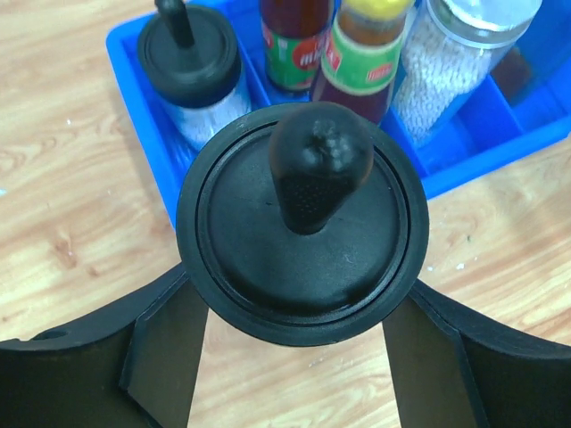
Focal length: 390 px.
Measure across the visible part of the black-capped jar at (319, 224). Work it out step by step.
Physical size ≈ 6.1 cm
Opposite edges: (176, 224), (427, 224)
Apparent size = 427 - 176 = 251 px
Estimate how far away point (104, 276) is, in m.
0.32
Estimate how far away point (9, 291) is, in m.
0.31
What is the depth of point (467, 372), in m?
0.07
